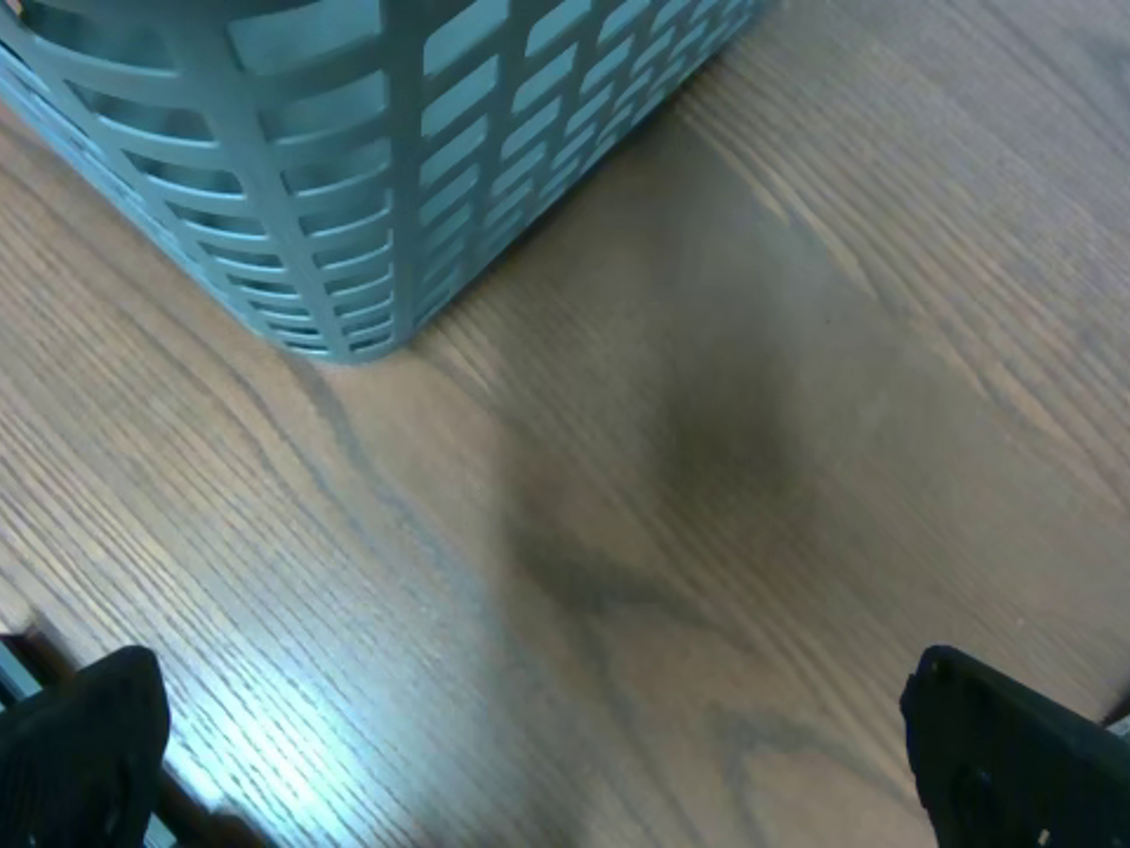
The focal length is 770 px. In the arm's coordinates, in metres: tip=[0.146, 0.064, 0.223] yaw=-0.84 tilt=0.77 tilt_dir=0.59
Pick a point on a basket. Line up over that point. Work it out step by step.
Basket: pixel (328, 142)
Spot straight below the gripper: (451, 675)
Gap right in the image ≈ -0.038 m
Gap up in the image ≈ 0.113 m
Image right, in the arm's axes = (cos(yaw), sin(yaw)) = (cos(-0.84), sin(-0.84)) = (0.667, -0.745)
Image up, in the arm's axes = (-sin(yaw), cos(yaw)) = (0.745, 0.667)
Move = gap right * image right + gap up * image up = -0.038 * (0.667, -0.745) + 0.113 * (0.745, 0.667) = (0.059, 0.104) m
Goal = tip + move = (0.146, 0.064) + (0.059, 0.104) = (0.205, 0.168) m
Length of the move = sqrt(0.059^2 + 0.104^2) = 0.120 m
Already lined up (within 0.02 m)? 0.120 >= 0.02, so no
